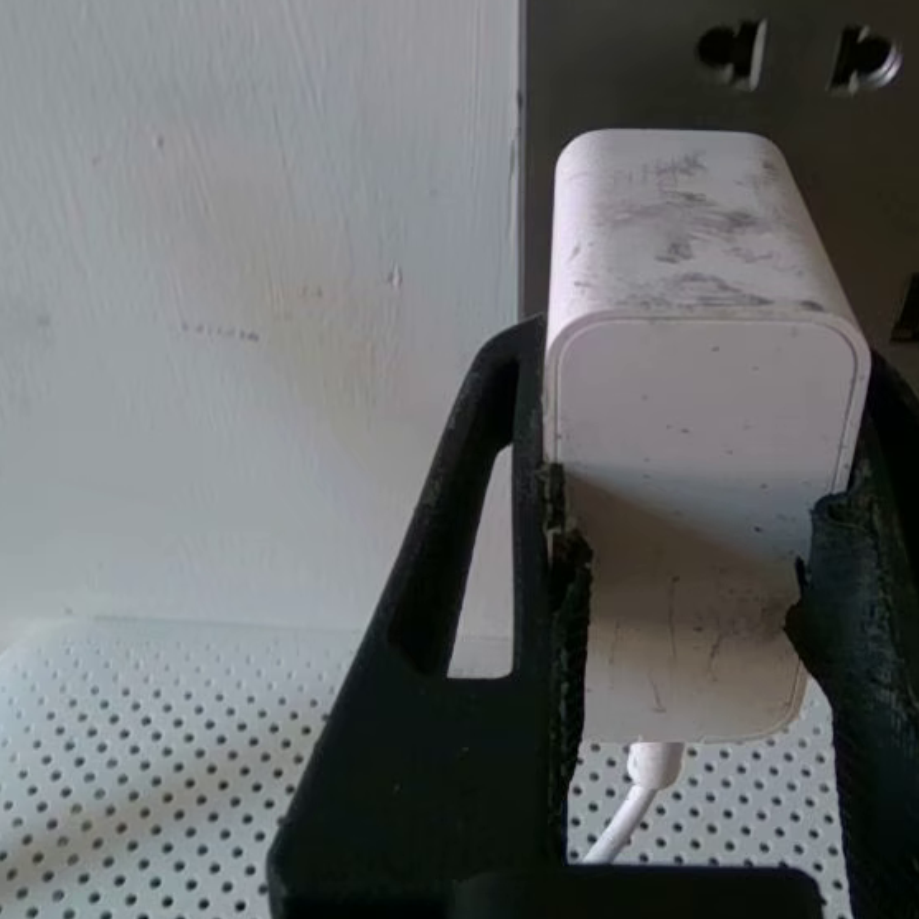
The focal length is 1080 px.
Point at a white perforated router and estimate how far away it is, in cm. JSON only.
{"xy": [708, 360], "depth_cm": 9.8}
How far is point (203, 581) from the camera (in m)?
0.217
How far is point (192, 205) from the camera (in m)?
0.162
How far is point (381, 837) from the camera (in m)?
0.072
